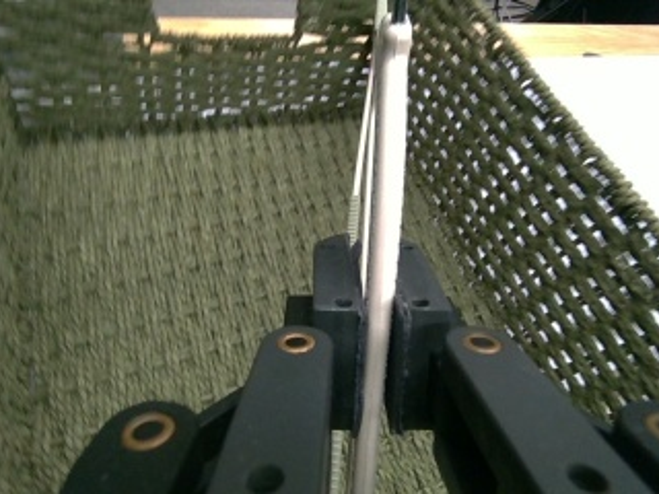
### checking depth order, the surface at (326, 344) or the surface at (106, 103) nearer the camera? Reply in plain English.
I'd say the surface at (326, 344).

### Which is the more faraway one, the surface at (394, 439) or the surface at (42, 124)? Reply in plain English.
That would be the surface at (42, 124).

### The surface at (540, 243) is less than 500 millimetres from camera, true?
yes

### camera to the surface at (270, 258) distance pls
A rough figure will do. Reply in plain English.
Roughly 263 millimetres.

